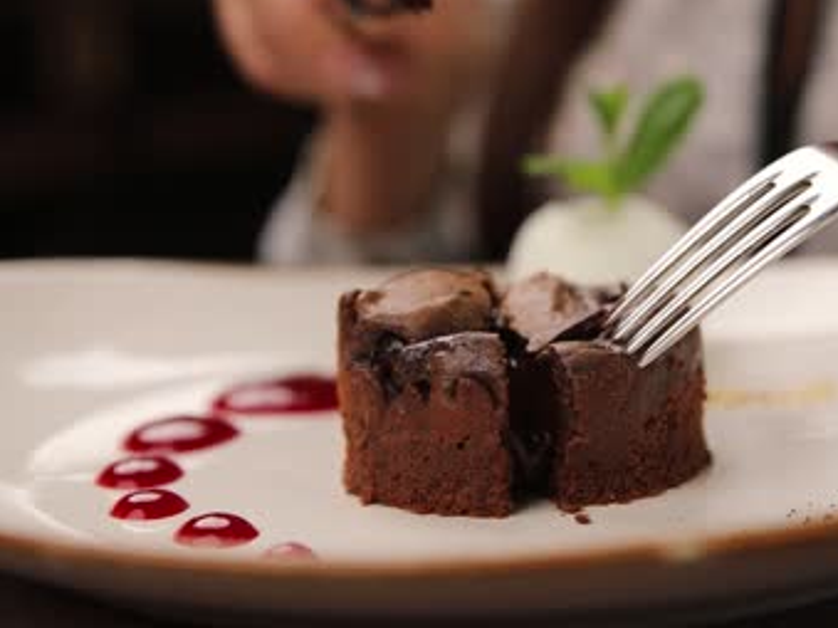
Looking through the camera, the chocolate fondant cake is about 17.1 in away.
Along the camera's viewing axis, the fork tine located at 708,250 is 17.5 in out.
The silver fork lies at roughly 17.0 in from the camera.
